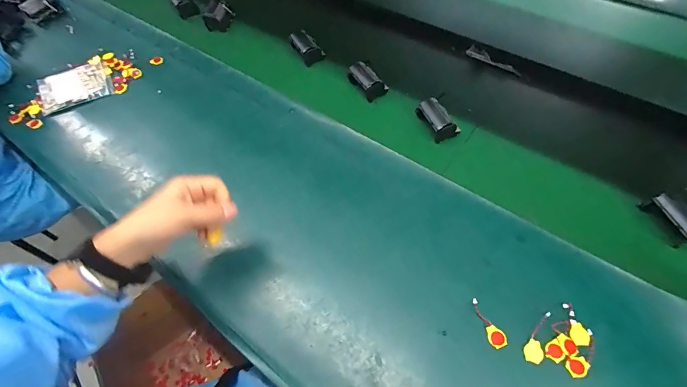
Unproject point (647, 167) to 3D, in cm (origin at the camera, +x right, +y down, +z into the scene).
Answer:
(55.2, -4.7, 63.9)

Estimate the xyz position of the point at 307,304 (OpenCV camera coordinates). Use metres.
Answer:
(-0.047, 0.144, 0.455)

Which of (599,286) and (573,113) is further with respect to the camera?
(573,113)

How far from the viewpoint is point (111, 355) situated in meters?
1.072

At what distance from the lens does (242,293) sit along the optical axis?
1.513 ft

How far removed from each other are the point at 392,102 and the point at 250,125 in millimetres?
257

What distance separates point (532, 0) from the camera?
2.636ft

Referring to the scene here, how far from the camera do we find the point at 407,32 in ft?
2.501

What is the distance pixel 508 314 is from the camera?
1.384 feet

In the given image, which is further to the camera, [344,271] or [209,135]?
[209,135]

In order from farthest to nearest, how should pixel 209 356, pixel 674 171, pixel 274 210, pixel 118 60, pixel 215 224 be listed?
pixel 209 356 > pixel 118 60 > pixel 674 171 > pixel 274 210 > pixel 215 224

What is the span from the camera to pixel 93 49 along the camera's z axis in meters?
0.775

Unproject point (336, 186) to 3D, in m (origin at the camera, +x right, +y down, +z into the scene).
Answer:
(-0.012, -0.012, 0.557)

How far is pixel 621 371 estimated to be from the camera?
38.9 centimetres

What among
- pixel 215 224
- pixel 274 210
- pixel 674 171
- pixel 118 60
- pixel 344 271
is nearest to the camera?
pixel 215 224

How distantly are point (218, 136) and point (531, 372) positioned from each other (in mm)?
571

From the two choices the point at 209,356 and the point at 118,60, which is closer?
the point at 118,60

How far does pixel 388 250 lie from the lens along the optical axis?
490 millimetres

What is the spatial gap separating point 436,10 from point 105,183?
0.853 meters

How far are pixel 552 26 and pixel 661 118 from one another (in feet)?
1.033

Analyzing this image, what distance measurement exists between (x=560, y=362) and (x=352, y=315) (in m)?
0.240

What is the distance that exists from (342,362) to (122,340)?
99.3 centimetres

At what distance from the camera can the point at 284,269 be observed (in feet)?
1.596
